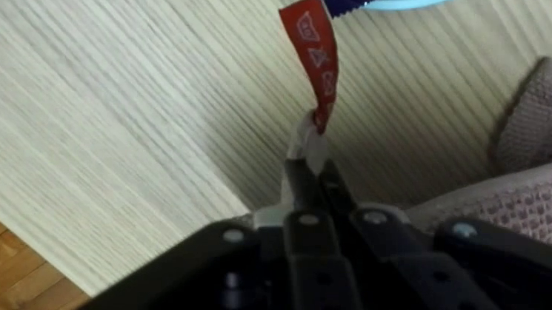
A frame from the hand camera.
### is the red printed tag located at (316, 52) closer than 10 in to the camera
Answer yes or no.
Yes

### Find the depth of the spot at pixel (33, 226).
309 mm

